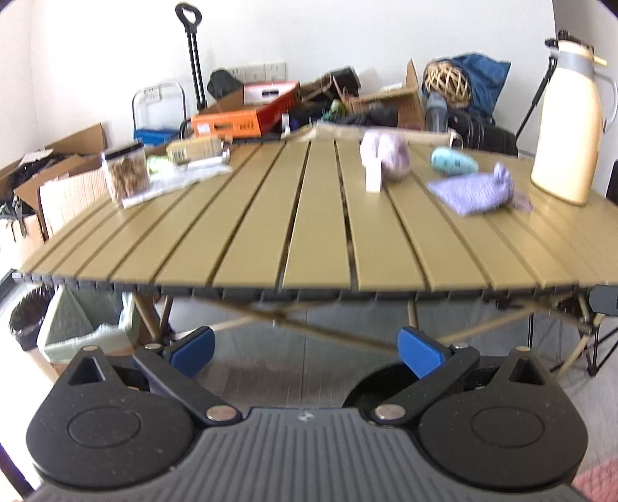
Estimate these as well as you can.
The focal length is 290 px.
What is the depth value of the spot at (288, 55), in centimetres? Use a full sentence. The spot at (288, 55) appears at a camera distance of 97.9 cm.
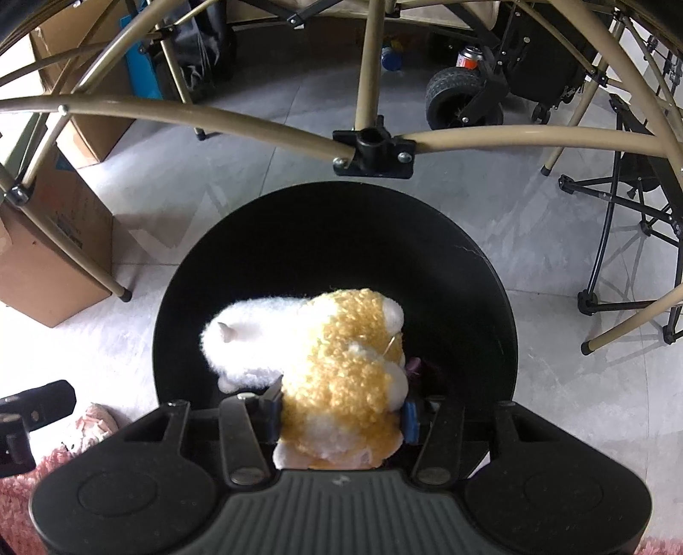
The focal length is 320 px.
What is the depth value of the spot at (512, 127), in centimetres? Use a full sentence. The spot at (512, 127) appears at a camera distance of 14.3 cm.
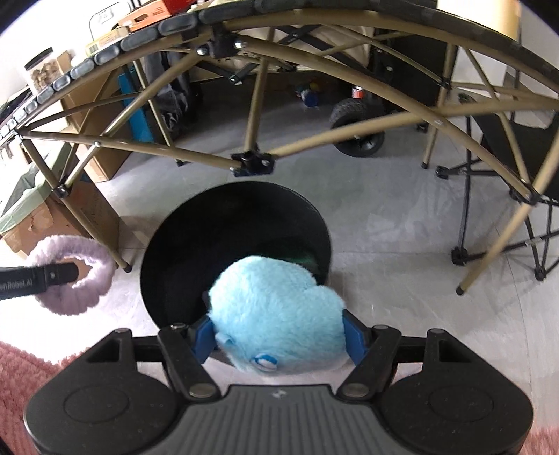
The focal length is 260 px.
What is the depth value of the spot at (127, 243), in centimetres? Use a full sentence. The spot at (127, 243) appears at a camera distance of 66.5 cm.
